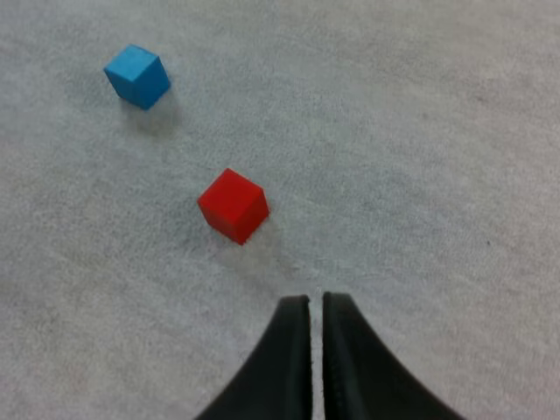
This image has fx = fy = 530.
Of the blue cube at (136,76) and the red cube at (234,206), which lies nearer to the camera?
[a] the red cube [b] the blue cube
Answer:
[a]
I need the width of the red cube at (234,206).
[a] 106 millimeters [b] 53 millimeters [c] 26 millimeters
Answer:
[b]
